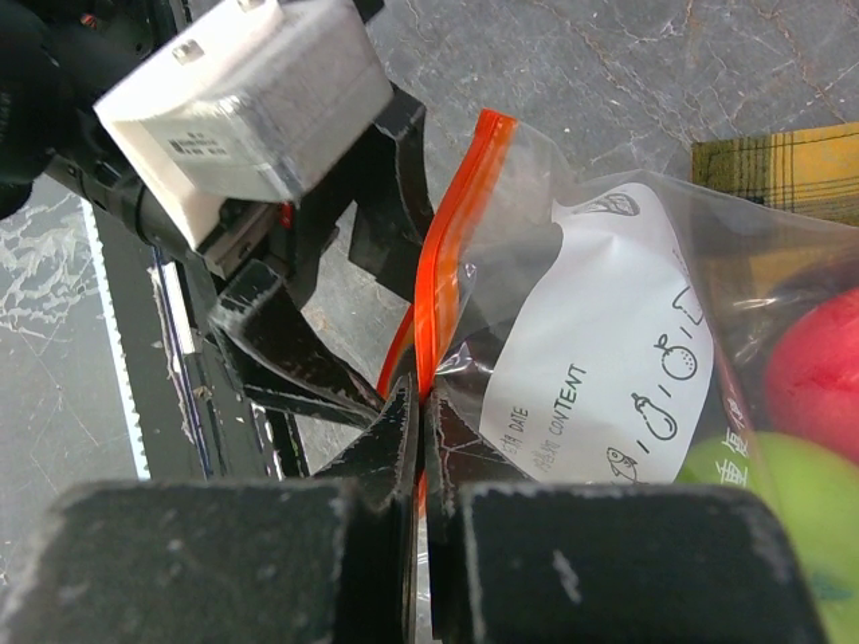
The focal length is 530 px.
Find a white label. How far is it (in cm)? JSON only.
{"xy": [597, 388], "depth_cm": 13.0}
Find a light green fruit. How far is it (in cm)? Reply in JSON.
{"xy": [812, 486], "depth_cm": 16.3}
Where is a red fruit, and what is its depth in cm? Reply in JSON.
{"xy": [822, 415], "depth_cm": 17.4}
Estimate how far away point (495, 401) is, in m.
0.132
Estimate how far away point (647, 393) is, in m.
0.129
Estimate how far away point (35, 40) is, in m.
0.147
